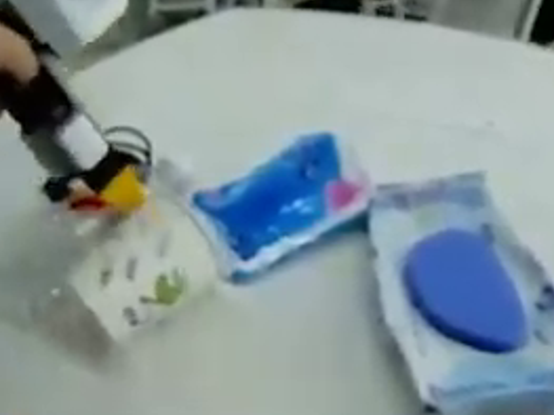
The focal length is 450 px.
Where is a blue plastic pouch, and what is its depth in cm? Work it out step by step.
Location: (302, 196)
Edge pixels: (263, 163), (306, 248)
Apparent span = √((306 − 263)² + (248 − 163)²) = 95 px
True span ≈ 7.2 cm
Depth = focal length × true span ÷ apparent span = 450 × 7.2 ÷ 95 = 34.1 cm
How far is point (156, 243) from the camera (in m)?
0.246
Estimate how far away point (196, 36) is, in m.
0.859
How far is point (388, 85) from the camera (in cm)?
59.0
